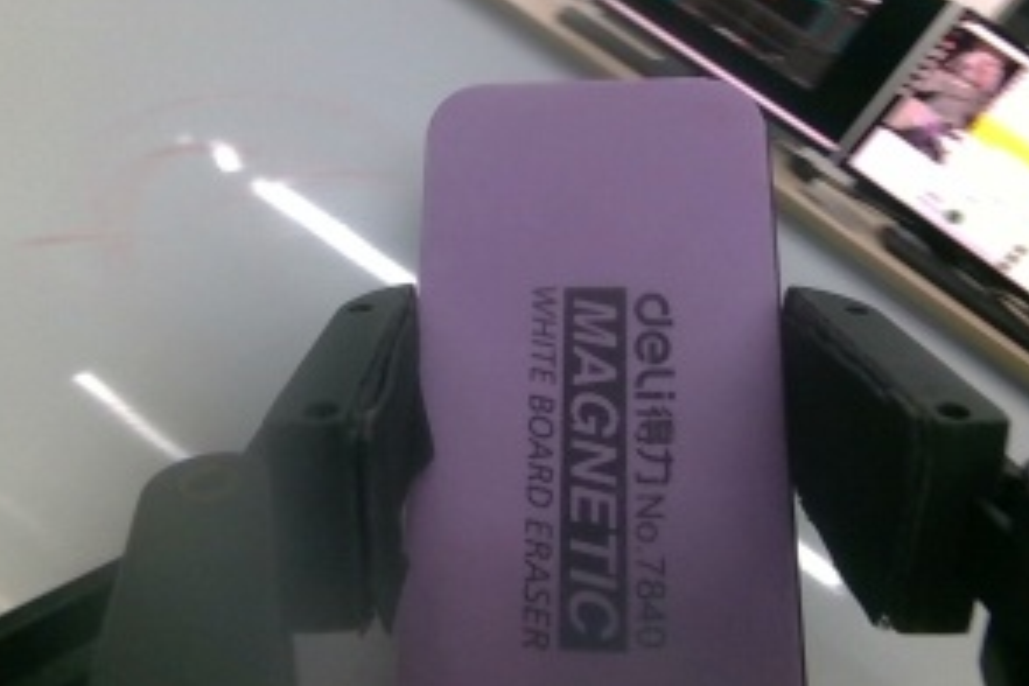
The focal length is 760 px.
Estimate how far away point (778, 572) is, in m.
0.09
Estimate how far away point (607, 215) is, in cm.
9.6
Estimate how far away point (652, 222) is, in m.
0.10
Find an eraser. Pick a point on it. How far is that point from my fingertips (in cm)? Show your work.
Where the fingertips would meet: at (590, 355), depth ~ 11.2 cm
Eraser: at (600, 600), depth ~ 8.7 cm
Ahead = object depth - fingertip depth = 8.7 - 11.2 = -2.5 cm
Right of the fingertips ~ -0.1 cm
Down from the fingertips ~ 2.6 cm
Straight-line distance = sqrt(ahead**2 + right**2 + down**2) = sqrt((-2.5)**2 + (-0.1)**2 + 2.6**2) = 3.6 cm
